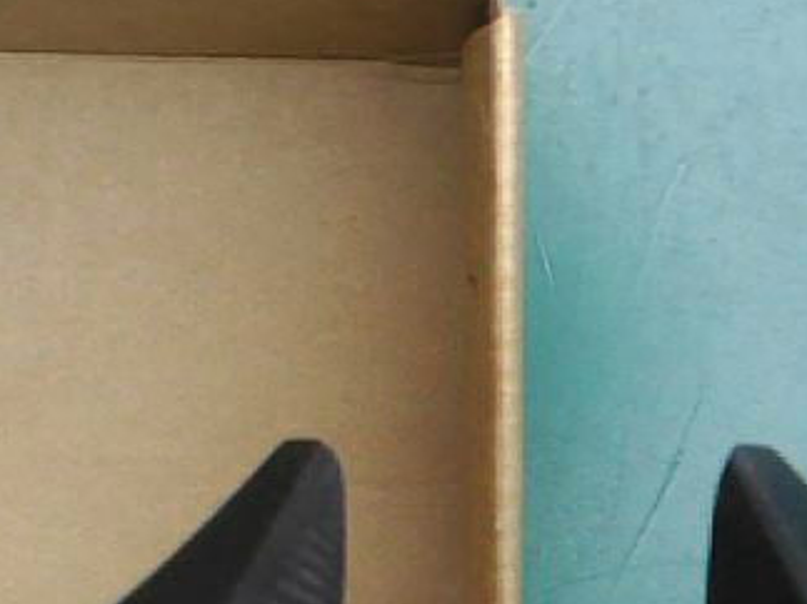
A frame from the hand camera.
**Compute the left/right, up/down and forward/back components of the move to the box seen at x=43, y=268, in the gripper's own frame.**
Left: 9.9 centimeters, then down: 2.9 centimeters, then forward: 13.2 centimeters

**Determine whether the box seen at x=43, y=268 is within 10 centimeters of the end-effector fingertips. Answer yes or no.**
No

